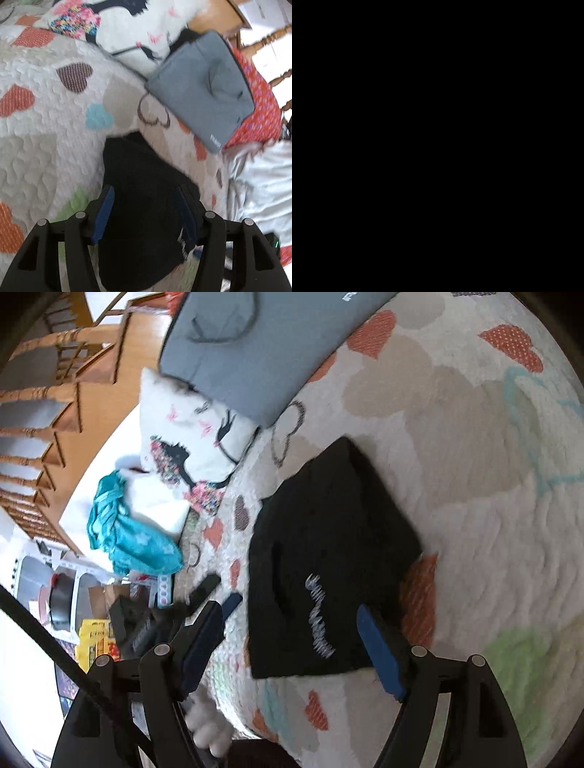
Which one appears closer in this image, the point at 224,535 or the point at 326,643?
the point at 326,643

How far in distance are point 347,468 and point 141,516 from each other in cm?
78.5

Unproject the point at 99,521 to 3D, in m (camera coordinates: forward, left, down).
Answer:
(0.602, 0.694, -0.081)

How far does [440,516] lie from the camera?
4.79 inches

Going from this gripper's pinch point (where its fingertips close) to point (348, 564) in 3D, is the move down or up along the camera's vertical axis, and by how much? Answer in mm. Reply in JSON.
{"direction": "up", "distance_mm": 23}

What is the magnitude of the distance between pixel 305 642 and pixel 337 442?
0.16m

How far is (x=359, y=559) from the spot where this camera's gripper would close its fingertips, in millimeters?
51

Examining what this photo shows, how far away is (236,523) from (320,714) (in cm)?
39.6

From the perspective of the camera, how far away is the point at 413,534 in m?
0.12

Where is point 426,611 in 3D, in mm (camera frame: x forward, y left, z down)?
(121, -90, 44)

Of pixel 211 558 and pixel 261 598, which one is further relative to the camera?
pixel 211 558

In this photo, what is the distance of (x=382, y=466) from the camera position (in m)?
0.17

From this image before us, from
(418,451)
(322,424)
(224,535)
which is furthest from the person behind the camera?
(224,535)

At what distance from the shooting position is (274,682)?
0.26 m

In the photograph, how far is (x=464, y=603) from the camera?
99mm

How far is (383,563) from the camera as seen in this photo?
0.12 meters

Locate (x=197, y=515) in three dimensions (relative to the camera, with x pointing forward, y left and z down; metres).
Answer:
(0.770, 0.330, -0.102)

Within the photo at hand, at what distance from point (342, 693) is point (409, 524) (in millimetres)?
150

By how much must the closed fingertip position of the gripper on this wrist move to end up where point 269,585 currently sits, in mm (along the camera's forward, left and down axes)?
(68, 18, 1)

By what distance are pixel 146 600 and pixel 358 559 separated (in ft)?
3.83

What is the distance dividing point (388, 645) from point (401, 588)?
7.6 cm

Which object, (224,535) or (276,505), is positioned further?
(224,535)

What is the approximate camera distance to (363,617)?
10.6 cm

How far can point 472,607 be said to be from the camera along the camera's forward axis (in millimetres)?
94

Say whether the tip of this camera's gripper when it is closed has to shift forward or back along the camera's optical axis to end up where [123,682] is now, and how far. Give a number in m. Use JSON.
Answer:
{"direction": "back", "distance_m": 0.074}

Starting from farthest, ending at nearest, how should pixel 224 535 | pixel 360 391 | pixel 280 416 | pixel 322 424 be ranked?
pixel 224 535, pixel 280 416, pixel 322 424, pixel 360 391

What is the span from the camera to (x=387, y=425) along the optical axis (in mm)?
162
